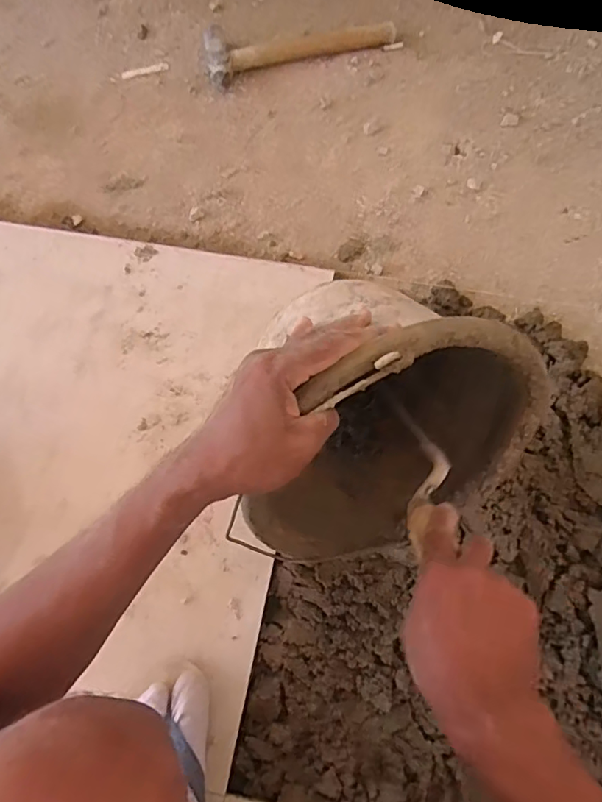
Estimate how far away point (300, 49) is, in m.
0.859
